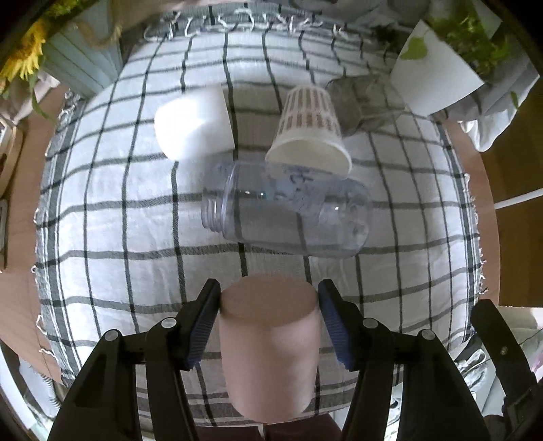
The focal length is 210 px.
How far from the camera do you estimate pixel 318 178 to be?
5.50 inches

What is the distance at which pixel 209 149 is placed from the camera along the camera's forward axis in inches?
6.57

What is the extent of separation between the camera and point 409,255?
0.212 m

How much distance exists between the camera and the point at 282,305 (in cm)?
10.6

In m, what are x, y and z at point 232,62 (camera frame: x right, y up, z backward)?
(-0.051, 0.236, -0.221)

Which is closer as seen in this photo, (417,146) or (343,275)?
(343,275)

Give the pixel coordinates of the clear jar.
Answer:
(288, 208)

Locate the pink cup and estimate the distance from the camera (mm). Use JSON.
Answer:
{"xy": [270, 349], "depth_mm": 97}

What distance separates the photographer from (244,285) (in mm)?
120

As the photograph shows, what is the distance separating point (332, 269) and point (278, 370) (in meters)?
0.122

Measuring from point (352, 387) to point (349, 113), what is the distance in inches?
12.15

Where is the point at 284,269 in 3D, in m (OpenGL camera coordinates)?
(0.014, -0.037, -0.192)

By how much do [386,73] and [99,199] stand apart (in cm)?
49.4

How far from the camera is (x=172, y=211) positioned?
0.186 metres

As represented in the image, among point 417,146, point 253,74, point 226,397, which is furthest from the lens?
point 417,146

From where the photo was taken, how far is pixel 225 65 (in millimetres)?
219

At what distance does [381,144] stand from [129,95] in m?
0.354

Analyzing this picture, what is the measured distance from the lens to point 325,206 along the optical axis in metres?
0.134

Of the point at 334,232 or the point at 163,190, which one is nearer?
the point at 334,232
